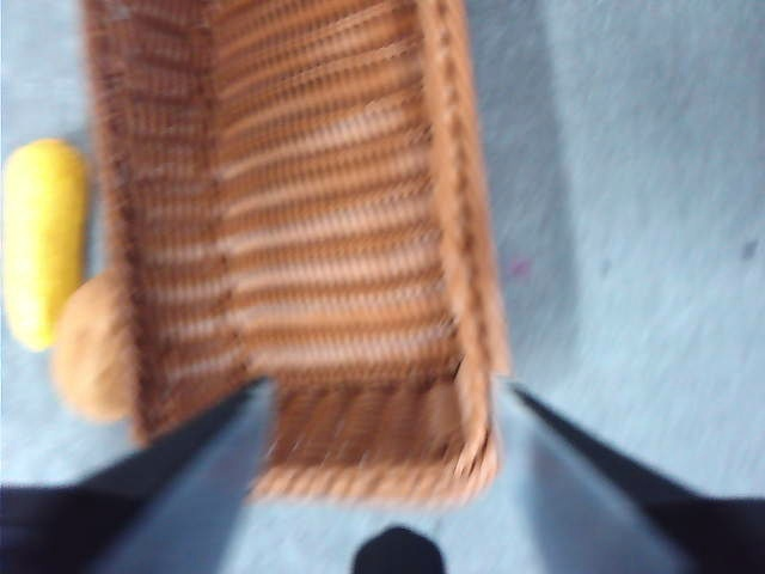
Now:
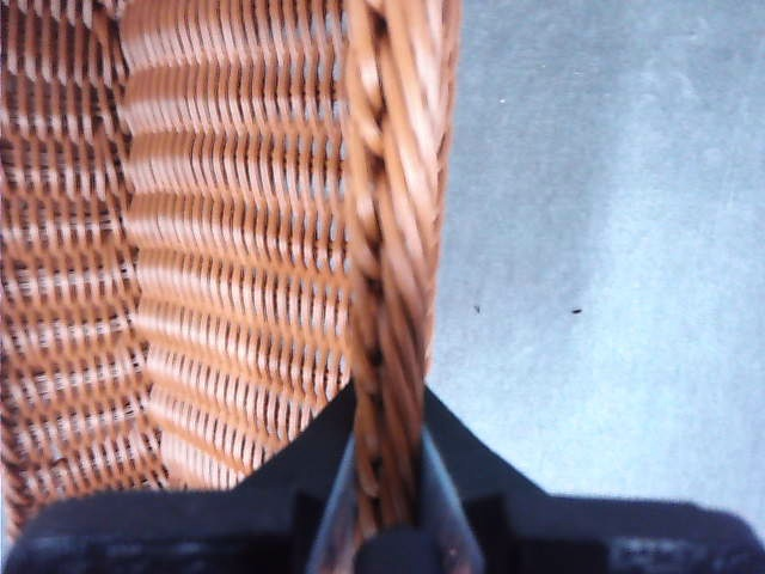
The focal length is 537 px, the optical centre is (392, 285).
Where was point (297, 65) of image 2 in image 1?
out of view
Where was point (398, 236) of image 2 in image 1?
moved
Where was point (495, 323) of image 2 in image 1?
[625, 286]
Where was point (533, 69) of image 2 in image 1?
out of view
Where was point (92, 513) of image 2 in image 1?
on the gripper
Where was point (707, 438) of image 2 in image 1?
out of view
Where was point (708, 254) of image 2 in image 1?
out of view
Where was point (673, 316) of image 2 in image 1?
out of view
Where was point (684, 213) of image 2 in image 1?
out of view
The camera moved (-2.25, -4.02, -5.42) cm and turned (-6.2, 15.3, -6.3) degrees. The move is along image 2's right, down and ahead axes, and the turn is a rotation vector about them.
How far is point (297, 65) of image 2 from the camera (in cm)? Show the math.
In image 1: out of view, so can't triangulate
Depth by eye ≈ 17.0 cm
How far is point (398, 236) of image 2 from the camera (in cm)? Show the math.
In image 1: it moved, so can't triangulate
Depth by eye ≈ 9.3 cm
